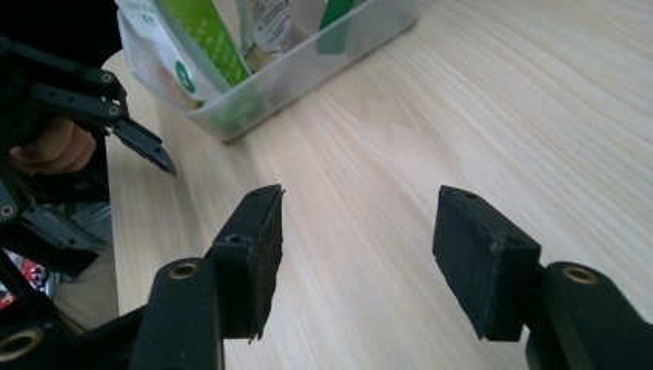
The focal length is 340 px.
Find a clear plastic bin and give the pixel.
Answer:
(308, 70)

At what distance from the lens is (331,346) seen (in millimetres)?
192

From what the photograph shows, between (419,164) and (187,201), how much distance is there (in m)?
0.194

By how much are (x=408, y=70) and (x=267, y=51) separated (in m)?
0.117

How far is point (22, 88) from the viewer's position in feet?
0.635

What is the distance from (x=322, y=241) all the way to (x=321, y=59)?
0.147 m

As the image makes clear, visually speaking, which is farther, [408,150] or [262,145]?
[262,145]

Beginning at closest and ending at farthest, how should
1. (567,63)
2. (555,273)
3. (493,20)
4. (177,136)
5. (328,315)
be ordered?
(555,273) → (328,315) → (567,63) → (493,20) → (177,136)

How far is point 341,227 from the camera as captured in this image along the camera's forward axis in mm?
226

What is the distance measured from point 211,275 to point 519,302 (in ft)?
0.215

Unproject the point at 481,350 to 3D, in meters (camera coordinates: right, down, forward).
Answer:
(0.078, 0.083, 0.167)

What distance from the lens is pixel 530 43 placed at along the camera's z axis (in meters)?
0.249

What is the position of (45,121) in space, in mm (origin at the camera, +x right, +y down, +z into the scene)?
(-187, -43, 222)

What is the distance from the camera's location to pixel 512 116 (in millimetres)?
224

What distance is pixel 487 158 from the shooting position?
0.216m

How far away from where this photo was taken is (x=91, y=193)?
122.4cm

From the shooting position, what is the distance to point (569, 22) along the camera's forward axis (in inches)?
9.70

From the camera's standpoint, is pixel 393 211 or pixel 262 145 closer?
pixel 393 211
